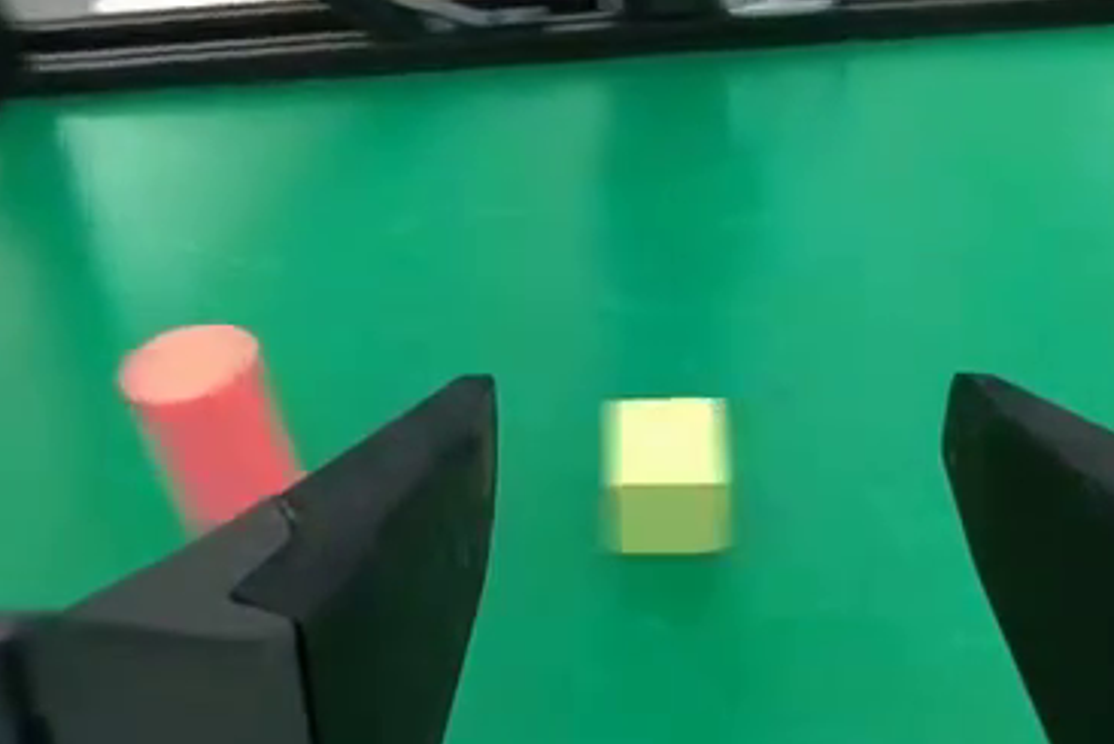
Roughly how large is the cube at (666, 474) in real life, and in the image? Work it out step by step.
Physical size ≈ 4.1 cm
Edges: (666, 399), (666, 554)
Size in the image = 554 - 399 = 155 px
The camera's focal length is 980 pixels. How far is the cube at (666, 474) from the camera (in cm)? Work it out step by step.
Distance from the camera = focal length * physical size / size in the image = 980 * 4.1 / 155 = 25.9 cm
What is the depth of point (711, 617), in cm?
24.8
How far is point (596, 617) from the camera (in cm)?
24.9
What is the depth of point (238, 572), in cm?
6.2
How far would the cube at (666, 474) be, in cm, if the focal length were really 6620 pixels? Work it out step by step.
Distance from the camera = focal length * physical size / size in the image = 6620 * 4.1 / 155 = 175.1 cm
